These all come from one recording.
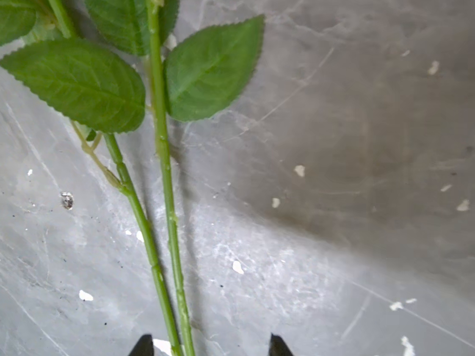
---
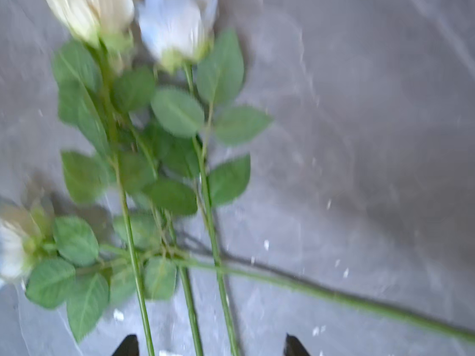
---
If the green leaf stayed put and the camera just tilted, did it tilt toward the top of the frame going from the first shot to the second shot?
Yes
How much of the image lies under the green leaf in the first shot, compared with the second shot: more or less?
More
